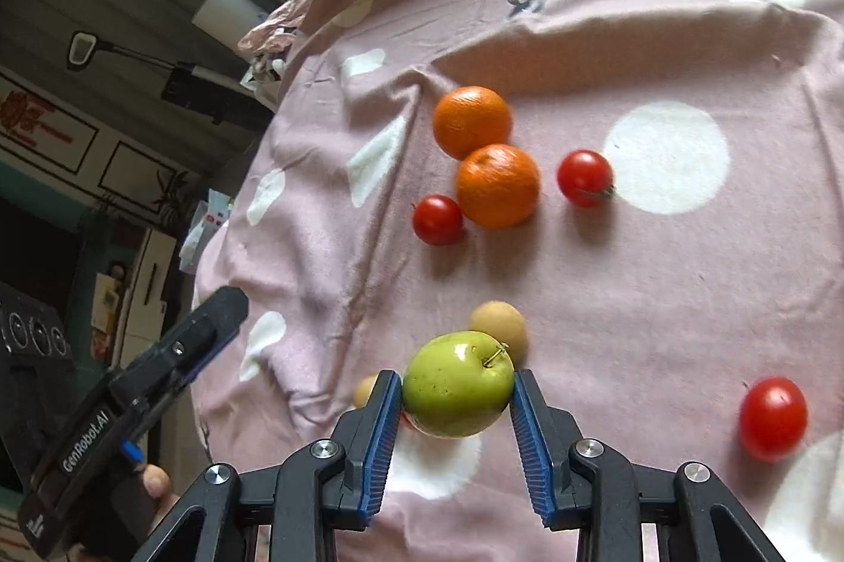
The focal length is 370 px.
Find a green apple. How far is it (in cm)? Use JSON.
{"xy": [459, 392], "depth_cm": 11.1}
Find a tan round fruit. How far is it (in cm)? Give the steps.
Position in the image: (506, 327)
Opposite edges: (477, 307), (528, 347)
Span in the image = √((528 - 477)² + (347 - 307)²) = 65 px
True span ≈ 2.9 cm
Depth = focal length · true span / span in the image = 370 · 2.9 / 65 = 16.5 cm
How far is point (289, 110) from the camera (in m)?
0.404
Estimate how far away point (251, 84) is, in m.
0.568
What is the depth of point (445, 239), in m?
0.200
